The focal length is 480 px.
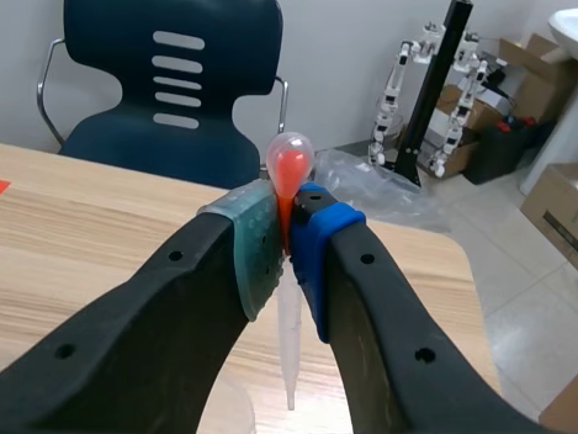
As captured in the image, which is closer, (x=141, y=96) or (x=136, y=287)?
(x=136, y=287)

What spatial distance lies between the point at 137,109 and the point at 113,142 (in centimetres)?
12.0

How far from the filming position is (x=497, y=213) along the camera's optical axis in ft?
6.164

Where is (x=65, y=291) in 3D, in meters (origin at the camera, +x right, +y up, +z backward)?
(-0.198, -0.066, -0.450)

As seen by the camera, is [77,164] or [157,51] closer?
[77,164]

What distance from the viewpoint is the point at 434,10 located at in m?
1.648

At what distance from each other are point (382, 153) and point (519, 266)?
2.119ft

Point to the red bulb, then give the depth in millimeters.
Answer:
(289, 159), 119 millimeters

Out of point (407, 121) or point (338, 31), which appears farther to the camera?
point (407, 121)

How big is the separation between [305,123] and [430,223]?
0.570 m

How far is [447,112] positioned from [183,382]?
2043 millimetres

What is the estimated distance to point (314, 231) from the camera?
0.101 meters

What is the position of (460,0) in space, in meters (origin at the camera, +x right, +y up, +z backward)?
(0.544, 0.689, -1.453)

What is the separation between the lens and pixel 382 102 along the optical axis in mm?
1718

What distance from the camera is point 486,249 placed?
169.4 cm

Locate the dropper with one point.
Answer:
[289,329]

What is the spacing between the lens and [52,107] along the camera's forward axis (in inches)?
47.22

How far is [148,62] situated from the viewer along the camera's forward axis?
108.2cm

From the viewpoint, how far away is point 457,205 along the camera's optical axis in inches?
73.74
